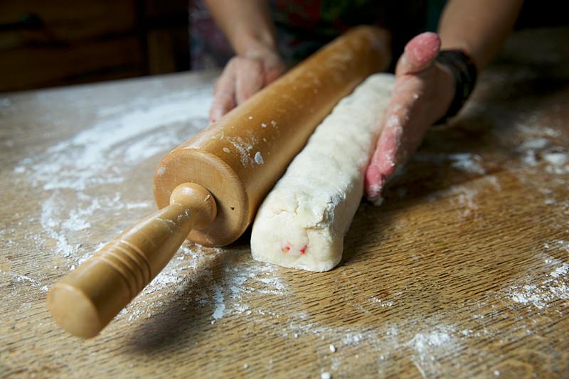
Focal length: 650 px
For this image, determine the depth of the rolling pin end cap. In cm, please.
Around 38.9 centimeters.

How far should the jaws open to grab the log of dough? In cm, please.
Around 6.0 centimeters.

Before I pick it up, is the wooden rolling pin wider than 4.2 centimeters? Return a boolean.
True

